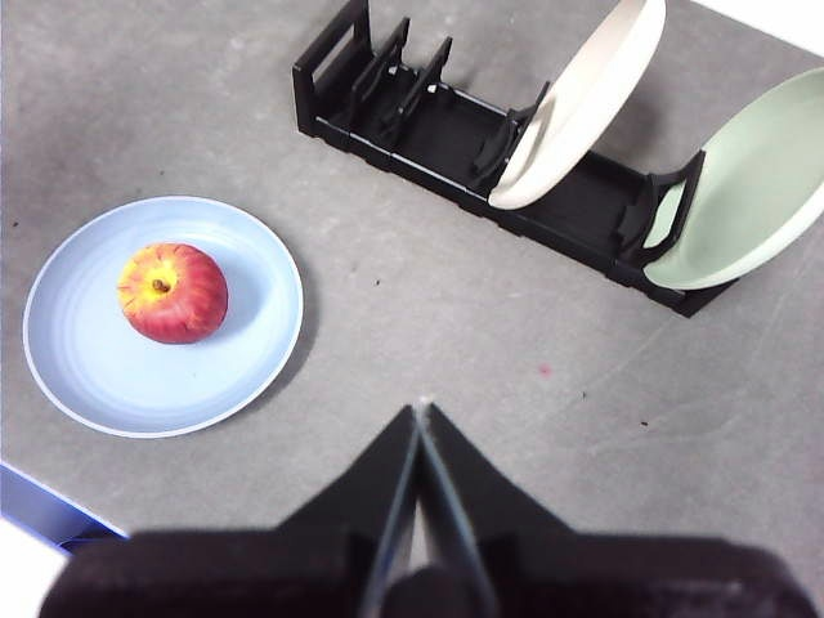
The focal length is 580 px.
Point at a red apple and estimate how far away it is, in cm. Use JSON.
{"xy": [175, 292], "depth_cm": 40.4}
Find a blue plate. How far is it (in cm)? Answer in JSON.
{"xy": [92, 361], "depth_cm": 44.6}
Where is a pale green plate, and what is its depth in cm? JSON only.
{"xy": [761, 187], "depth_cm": 46.1}
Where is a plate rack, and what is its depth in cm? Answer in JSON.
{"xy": [438, 128], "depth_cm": 57.6}
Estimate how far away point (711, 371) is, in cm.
51.0
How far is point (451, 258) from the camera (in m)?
0.524
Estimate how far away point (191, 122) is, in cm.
54.8
